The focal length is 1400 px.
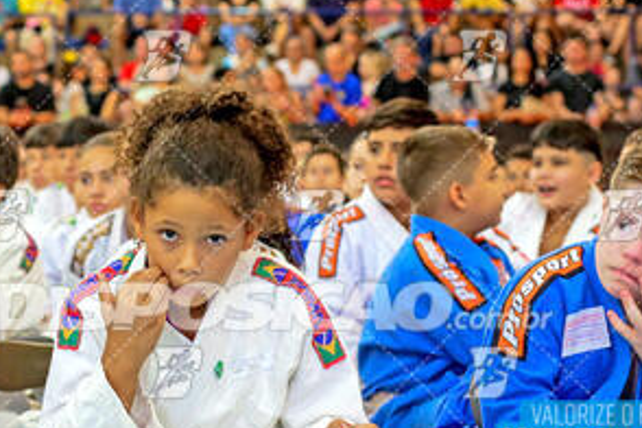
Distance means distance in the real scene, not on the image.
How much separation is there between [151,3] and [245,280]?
15.3ft

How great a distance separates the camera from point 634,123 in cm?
596

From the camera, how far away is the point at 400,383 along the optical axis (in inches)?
114

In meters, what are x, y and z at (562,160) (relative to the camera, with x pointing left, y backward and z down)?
(-0.67, -3.98, -0.15)

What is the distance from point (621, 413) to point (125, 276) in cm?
84

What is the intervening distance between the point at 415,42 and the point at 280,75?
72 centimetres

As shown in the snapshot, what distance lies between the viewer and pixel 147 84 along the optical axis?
581cm

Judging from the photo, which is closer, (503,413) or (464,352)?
(503,413)

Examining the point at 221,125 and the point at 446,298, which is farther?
the point at 446,298

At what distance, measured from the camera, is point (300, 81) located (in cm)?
637

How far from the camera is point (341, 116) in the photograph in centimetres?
597

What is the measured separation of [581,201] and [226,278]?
207 cm

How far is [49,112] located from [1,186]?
2354 mm

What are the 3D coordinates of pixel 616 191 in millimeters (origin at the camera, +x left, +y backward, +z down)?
(-496, -2419, -38)

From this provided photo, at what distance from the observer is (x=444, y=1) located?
680 centimetres

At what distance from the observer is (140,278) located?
2.08 meters

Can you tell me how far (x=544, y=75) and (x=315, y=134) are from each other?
145 centimetres

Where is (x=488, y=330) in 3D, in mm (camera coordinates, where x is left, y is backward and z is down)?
(-291, -2486, 205)

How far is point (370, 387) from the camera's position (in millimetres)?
2941

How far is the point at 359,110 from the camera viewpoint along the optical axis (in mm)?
6108

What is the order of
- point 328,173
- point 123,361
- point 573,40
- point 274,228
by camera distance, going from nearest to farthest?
1. point 123,361
2. point 274,228
3. point 328,173
4. point 573,40

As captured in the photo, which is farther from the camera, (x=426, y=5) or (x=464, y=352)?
(x=426, y=5)

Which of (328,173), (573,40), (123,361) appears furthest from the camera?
(573,40)
